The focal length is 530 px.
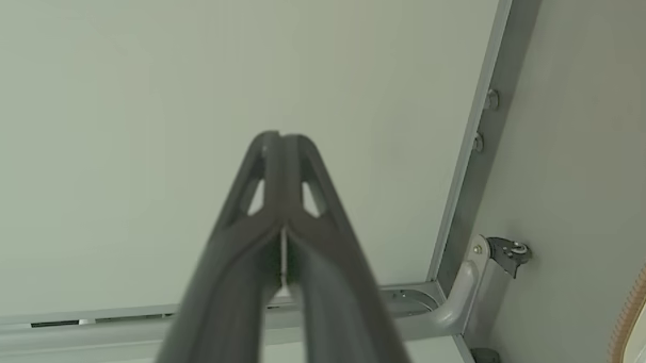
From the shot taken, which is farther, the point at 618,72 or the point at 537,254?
the point at 537,254

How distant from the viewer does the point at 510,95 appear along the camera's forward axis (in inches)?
35.48

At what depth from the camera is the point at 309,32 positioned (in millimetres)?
731

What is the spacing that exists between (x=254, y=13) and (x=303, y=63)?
10.8cm

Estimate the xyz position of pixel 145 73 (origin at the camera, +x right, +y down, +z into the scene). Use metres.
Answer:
(-0.255, -0.153, 0.720)

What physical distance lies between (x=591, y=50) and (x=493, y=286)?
470mm

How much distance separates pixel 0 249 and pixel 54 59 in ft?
1.261

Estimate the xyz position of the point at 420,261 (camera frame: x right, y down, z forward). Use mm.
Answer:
(187, 152, 1077)

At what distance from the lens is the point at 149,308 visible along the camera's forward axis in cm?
101.1

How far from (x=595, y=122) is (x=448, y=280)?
1.648 feet

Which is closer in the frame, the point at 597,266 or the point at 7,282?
the point at 597,266

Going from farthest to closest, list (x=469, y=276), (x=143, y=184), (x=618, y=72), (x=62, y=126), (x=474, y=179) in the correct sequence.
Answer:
(x=474, y=179)
(x=469, y=276)
(x=143, y=184)
(x=62, y=126)
(x=618, y=72)

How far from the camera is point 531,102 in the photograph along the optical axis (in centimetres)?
84.6

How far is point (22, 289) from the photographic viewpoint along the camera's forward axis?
92.6 cm

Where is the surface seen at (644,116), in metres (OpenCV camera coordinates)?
(0.372, -0.077, 0.640)

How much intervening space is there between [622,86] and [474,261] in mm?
373

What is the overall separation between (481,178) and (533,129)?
0.628 ft

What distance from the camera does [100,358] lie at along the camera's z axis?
2.967 ft

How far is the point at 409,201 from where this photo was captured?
972 mm

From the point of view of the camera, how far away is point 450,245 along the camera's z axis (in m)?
1.139

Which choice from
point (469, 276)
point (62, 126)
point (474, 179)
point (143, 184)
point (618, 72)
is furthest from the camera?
point (474, 179)

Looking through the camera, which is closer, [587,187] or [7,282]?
[587,187]

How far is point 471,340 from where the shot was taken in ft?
3.661
